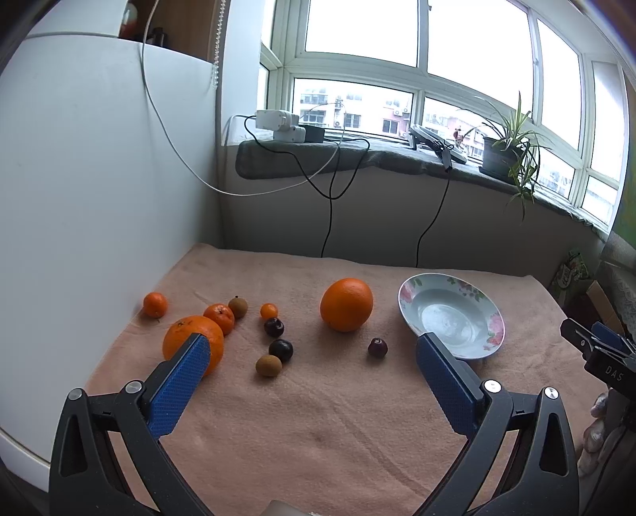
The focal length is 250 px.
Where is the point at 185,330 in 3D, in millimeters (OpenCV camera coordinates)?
(-132, 69, 221)

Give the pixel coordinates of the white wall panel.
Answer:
(99, 179)

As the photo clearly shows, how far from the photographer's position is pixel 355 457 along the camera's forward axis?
16.8 cm

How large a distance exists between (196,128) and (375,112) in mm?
1059

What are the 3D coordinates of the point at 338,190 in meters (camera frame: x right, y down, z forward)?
(0.056, -0.163, 0.522)

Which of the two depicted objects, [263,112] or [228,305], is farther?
[263,112]

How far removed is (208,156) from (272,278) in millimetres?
312

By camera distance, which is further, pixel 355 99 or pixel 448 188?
pixel 355 99

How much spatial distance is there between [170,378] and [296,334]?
0.241m

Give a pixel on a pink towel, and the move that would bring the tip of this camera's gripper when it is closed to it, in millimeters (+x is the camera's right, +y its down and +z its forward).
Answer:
(318, 429), offset (5, 123, 64)

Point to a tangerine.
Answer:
(220, 318)

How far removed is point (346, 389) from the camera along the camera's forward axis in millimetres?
237

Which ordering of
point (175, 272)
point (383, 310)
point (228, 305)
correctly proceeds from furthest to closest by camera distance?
point (175, 272)
point (383, 310)
point (228, 305)

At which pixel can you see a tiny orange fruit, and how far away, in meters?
(269, 310), 0.312 meters

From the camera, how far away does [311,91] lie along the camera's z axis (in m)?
1.054

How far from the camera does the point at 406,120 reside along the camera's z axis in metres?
1.093

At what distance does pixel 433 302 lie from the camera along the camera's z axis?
35.4cm

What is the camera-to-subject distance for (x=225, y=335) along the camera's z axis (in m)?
0.292

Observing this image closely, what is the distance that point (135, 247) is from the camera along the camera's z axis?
0.280 metres

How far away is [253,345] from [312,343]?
0.242 feet

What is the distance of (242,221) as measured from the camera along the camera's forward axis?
23.11 inches
